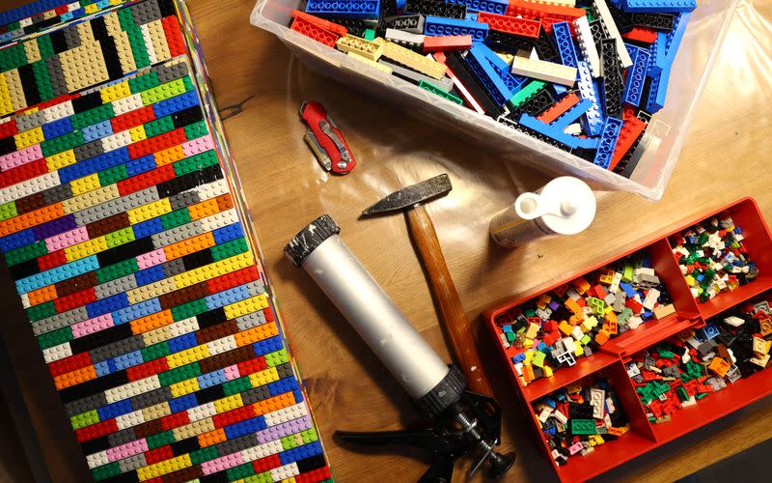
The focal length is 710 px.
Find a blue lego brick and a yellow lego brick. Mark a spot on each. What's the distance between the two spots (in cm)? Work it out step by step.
Blue lego brick: pixel (57, 274), depth ≈ 59.7 cm
Yellow lego brick: pixel (213, 269), depth ≈ 58.9 cm
Offset in the image plane ≈ 13.3 cm
Depth offset = 59.7 - 58.9 = 0.8 cm
Distance = sqrt(offset in the image plane^2 + depth offset^2) = sqrt(13.3^2 + 0.8^2) = 13.3 cm
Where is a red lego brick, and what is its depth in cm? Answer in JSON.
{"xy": [510, 24], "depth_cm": 64.9}
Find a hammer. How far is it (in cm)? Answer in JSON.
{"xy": [437, 270], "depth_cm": 65.0}
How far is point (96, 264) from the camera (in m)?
0.595
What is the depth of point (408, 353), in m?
0.620
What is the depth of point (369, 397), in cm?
66.3
